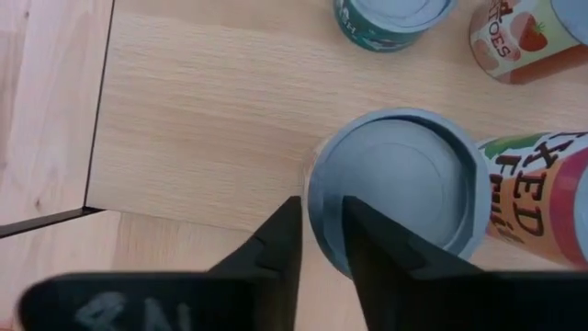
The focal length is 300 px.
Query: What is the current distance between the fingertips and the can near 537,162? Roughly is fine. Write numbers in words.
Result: four inches
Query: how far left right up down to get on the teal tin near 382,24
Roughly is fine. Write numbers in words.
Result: right: one inch and up: three inches
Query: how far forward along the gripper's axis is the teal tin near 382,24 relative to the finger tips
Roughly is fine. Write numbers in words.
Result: three inches
